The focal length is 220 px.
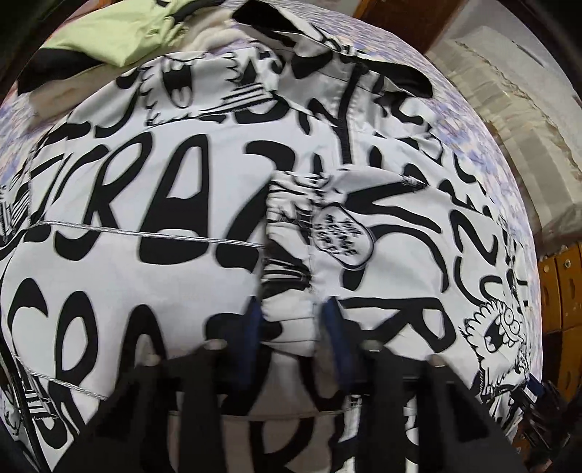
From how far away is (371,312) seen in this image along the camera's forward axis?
127mm

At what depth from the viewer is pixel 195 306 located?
0.336ft

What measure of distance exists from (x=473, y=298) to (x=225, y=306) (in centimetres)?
19.4

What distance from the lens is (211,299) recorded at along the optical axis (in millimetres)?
106

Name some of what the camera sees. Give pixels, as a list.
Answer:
- lime-green garment (120,32)

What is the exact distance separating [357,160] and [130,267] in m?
0.172

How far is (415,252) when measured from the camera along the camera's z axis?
142 mm

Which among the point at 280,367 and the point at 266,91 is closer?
the point at 280,367

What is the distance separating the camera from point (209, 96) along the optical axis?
14.1 centimetres

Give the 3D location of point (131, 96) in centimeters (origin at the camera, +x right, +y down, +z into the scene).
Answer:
(-12.9, -12.2, 11.6)

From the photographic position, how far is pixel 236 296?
0.110 m

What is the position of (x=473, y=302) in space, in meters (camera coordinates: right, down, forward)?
(0.158, 0.047, 0.141)

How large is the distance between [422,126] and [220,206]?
0.742 ft

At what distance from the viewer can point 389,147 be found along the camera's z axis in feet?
0.565

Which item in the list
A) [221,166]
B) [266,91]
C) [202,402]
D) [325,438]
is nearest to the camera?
[202,402]

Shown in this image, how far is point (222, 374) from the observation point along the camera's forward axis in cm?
7.0

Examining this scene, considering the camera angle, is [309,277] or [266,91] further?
[266,91]

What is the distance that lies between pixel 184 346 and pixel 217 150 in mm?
117
